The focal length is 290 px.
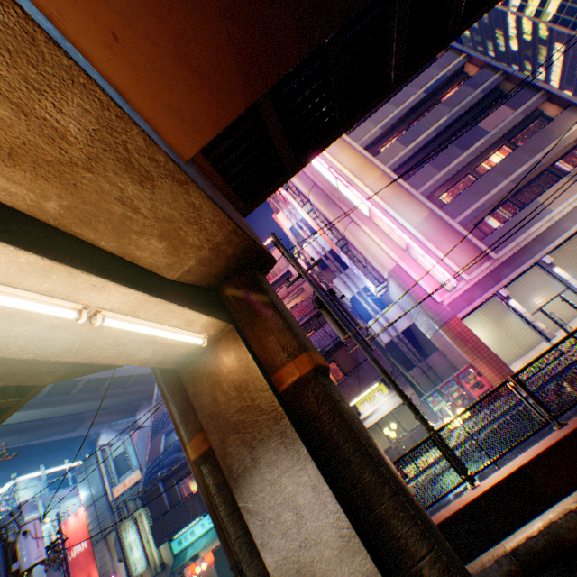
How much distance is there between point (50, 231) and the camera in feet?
10.0

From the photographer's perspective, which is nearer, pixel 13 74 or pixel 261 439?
pixel 13 74

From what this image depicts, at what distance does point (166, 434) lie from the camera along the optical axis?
75.0 feet

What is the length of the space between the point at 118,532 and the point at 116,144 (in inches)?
1057

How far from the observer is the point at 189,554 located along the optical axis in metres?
17.2

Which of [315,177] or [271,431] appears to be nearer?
[271,431]

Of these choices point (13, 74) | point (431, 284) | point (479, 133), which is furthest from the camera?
point (479, 133)

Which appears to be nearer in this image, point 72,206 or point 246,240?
point 72,206

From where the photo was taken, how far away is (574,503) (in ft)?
17.7

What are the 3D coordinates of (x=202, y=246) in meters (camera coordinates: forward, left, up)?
(4.68, 1.40, 0.68)

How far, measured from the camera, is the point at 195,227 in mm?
4305

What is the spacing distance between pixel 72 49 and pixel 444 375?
920 inches

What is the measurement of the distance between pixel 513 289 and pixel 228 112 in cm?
2619

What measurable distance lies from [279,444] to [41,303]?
400 cm

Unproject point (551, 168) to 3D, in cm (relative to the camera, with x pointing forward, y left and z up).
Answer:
(1847, -1682, 770)

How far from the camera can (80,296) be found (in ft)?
10.8

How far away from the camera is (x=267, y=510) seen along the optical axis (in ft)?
15.4

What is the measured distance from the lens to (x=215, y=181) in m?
6.57

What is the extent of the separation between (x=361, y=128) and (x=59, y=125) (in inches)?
939

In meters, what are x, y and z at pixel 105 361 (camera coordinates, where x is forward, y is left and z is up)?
(4.46, 2.83, -1.12)

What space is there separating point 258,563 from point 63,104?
6.82 meters

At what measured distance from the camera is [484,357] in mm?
15609

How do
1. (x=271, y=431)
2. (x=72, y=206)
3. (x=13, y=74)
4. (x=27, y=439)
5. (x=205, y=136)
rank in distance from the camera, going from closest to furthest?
(x=13, y=74) < (x=72, y=206) < (x=205, y=136) < (x=271, y=431) < (x=27, y=439)
